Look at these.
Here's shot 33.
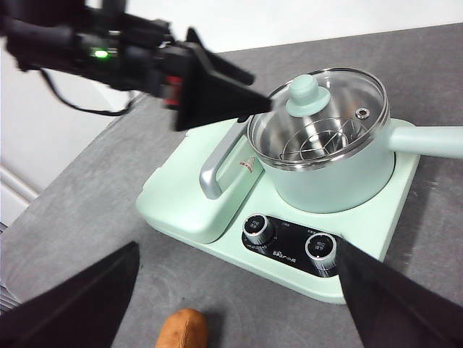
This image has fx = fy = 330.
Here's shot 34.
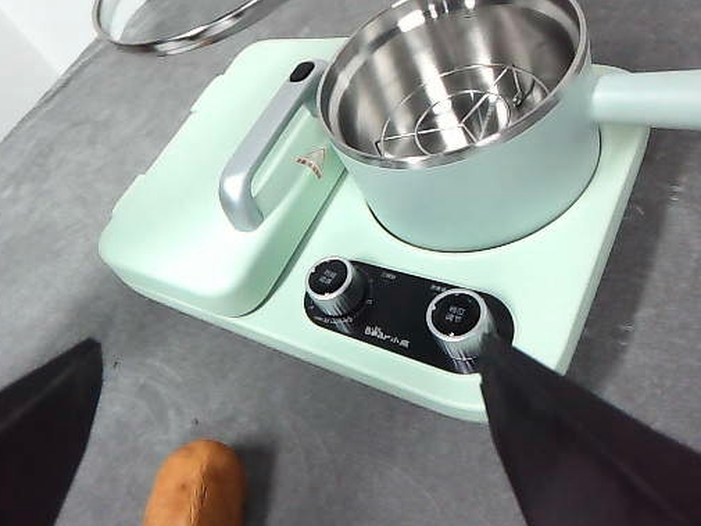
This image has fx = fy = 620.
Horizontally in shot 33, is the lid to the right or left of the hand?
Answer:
right
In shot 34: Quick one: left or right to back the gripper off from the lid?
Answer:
right
